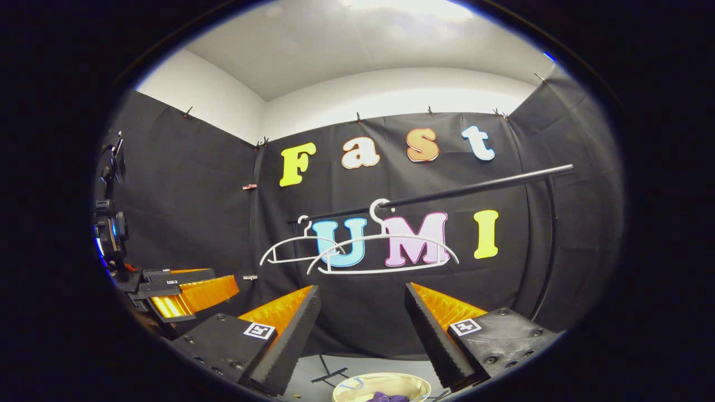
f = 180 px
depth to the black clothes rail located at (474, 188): 25.9 centimetres
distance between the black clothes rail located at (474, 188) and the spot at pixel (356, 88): 184.6 centimetres
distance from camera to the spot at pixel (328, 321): 85.5 centimetres
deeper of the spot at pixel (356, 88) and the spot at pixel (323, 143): the spot at pixel (356, 88)
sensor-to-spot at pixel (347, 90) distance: 151.7 centimetres
